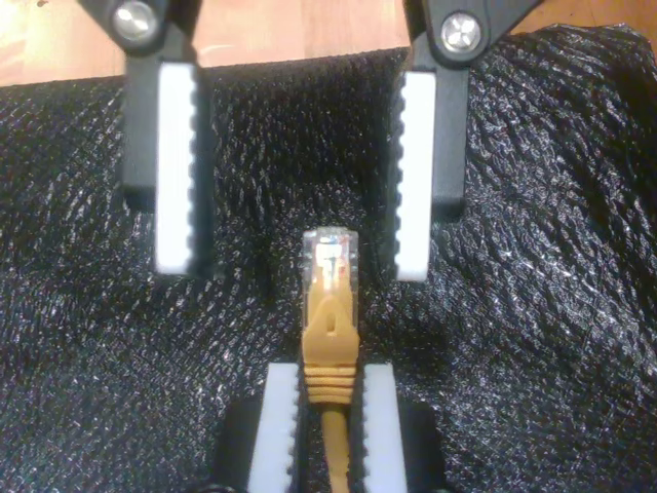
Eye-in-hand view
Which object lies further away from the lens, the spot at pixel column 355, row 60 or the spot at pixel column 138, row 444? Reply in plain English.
From the camera's viewpoint, the farther of the spot at pixel column 355, row 60 and the spot at pixel column 138, row 444 is the spot at pixel column 355, row 60.
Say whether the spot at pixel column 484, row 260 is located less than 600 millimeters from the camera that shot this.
Yes
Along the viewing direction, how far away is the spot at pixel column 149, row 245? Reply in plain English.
By my estimate, the spot at pixel column 149, row 245 is 421 millimeters from the camera.
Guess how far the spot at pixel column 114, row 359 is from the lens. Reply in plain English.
By my estimate, the spot at pixel column 114, row 359 is 398 millimeters from the camera.
